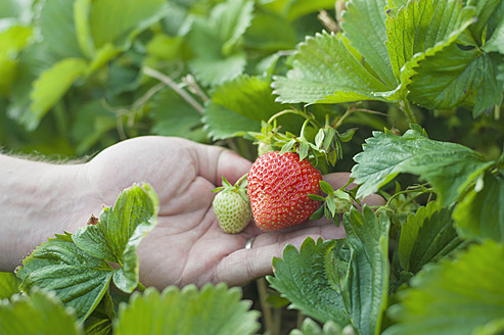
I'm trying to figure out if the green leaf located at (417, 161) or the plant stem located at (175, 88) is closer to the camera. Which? green leaf
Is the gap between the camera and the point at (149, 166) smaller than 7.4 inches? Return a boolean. false
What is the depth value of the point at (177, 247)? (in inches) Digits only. 16.2
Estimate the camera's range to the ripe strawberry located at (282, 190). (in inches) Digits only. 14.9
